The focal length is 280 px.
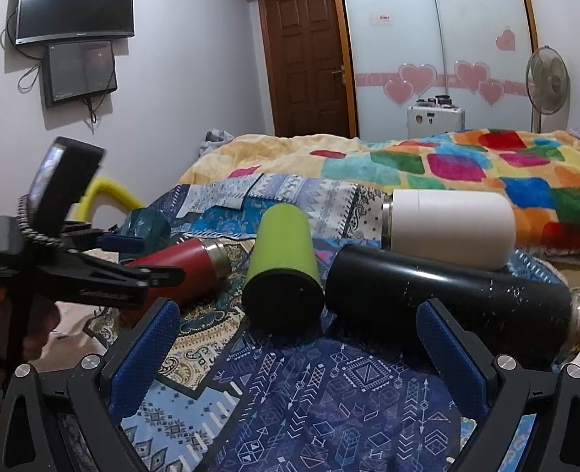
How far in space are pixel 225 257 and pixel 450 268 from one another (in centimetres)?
21.1

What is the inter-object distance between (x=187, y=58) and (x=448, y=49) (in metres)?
1.873

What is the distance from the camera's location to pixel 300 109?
267.5cm

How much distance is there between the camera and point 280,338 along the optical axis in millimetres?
223

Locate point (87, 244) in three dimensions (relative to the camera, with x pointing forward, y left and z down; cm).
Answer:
(21.1, 18.5, 1.0)

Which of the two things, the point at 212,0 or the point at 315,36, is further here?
the point at 315,36

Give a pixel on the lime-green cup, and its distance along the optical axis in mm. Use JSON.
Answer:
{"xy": [282, 272], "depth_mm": 205}

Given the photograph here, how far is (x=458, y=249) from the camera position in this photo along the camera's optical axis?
230 mm

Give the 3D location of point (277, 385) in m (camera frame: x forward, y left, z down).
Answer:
(0.180, 0.009, 0.105)

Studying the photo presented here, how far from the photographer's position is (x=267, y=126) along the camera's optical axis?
286.7cm

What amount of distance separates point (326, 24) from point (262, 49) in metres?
0.715

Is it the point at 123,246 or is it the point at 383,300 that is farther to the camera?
the point at 123,246

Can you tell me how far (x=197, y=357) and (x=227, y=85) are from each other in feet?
7.895

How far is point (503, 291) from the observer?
0.143m

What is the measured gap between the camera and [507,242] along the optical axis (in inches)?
8.29

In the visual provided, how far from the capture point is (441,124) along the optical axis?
56.47 inches

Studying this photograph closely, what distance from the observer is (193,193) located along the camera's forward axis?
30.24 inches

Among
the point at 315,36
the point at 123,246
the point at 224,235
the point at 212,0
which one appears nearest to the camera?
the point at 123,246
